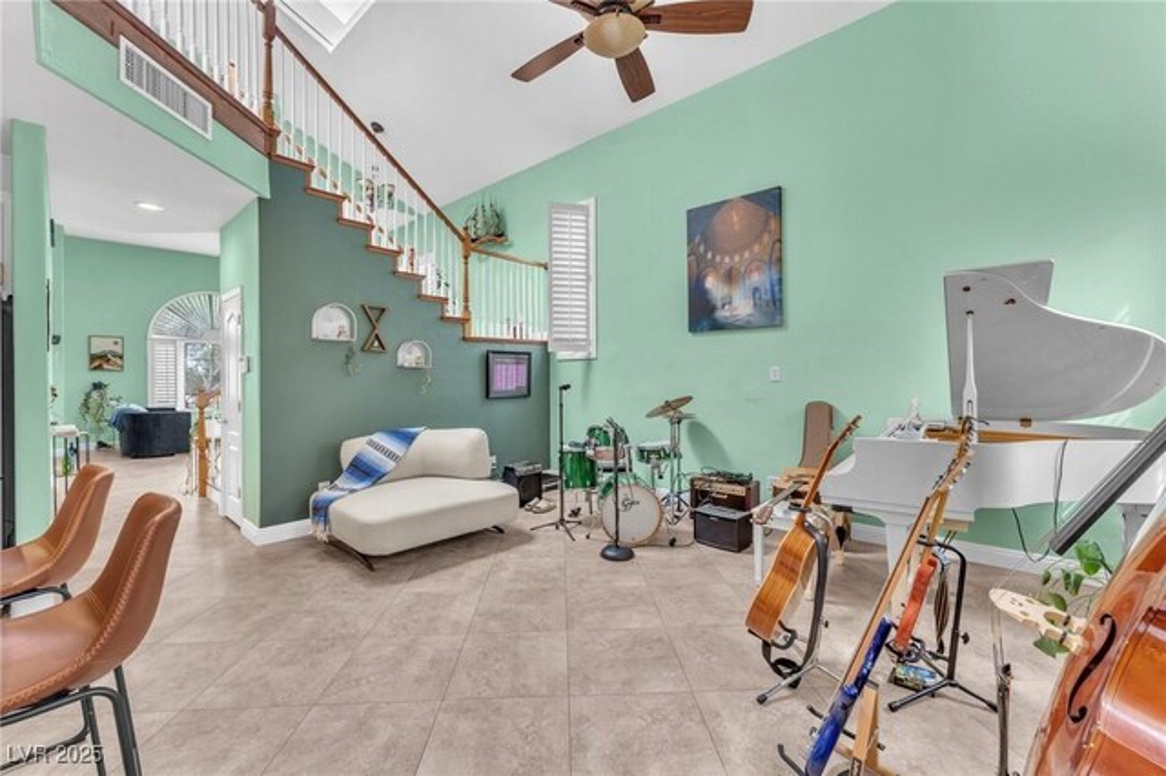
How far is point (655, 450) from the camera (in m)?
3.848
